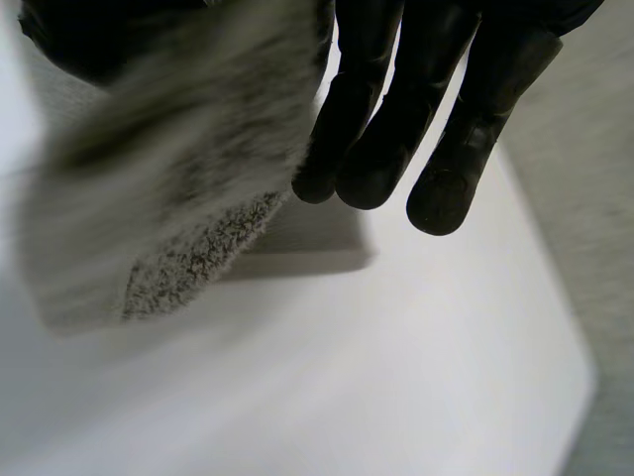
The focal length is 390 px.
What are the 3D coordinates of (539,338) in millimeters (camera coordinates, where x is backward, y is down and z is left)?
(-515, 138, -301)

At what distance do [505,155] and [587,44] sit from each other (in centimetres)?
17.7

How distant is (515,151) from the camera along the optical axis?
2.023 ft

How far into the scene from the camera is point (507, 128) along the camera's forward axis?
616 millimetres

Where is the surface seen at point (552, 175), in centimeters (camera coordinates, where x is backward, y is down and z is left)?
(-58.8, -9.1, -36.3)

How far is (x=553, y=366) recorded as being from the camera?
51.8 cm

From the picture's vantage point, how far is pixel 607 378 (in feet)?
1.96

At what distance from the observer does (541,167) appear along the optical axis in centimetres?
59.7

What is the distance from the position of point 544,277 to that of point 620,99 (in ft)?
0.85

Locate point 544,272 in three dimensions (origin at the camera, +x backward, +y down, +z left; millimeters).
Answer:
(-590, 57, -352)

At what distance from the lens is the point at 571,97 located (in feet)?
1.80

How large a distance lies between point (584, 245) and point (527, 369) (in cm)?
23.5

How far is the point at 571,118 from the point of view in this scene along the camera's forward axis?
555 mm

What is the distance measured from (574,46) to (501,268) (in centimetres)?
32.7

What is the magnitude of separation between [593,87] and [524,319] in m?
0.33

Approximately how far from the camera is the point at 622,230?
1.781ft

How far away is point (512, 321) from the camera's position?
48.1cm

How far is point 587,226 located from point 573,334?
6.49 inches
